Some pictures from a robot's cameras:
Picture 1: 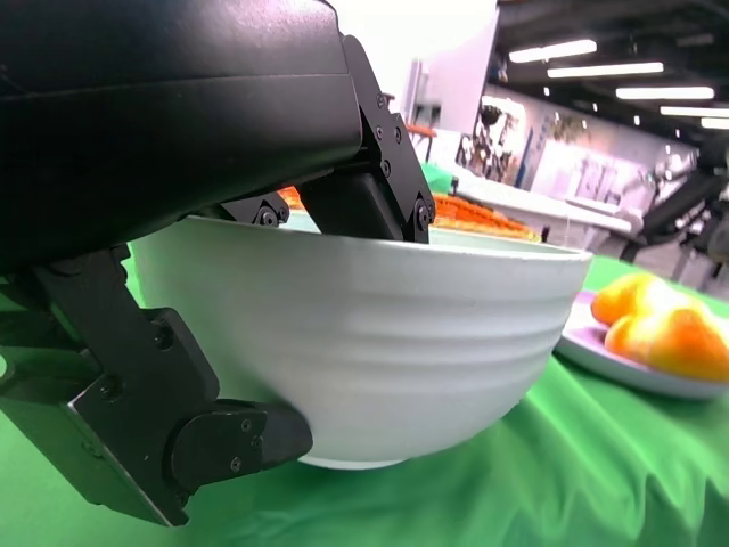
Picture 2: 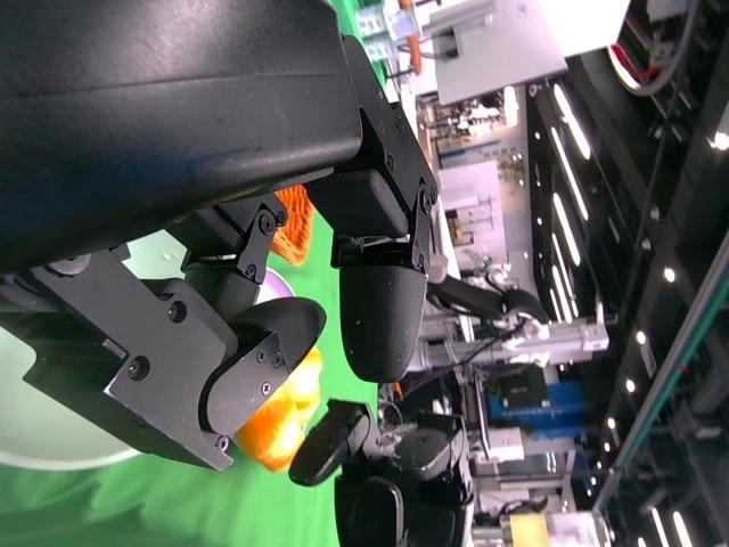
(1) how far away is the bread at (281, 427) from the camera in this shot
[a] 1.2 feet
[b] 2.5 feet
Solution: a
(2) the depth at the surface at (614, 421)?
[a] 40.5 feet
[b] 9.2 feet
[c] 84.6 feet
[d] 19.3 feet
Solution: d
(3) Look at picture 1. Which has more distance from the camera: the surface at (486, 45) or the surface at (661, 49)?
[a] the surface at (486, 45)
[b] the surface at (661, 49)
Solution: b
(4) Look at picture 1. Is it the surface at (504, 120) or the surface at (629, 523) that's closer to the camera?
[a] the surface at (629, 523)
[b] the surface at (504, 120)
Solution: a
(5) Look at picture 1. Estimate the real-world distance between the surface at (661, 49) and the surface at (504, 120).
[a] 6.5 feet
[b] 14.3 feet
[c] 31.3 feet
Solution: a
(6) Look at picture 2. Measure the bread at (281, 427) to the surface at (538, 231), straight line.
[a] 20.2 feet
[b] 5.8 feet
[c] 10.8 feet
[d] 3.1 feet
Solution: a
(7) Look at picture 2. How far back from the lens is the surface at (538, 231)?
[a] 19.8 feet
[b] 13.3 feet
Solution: a
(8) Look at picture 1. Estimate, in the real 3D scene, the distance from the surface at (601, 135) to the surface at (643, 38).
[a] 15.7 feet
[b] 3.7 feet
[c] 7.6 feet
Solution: b
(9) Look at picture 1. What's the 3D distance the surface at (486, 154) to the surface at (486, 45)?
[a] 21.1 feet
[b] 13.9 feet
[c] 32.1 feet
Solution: b
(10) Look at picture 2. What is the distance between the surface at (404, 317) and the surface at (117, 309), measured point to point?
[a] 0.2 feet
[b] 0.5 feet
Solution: a
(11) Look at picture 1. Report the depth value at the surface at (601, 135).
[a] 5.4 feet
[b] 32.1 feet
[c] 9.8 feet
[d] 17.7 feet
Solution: d
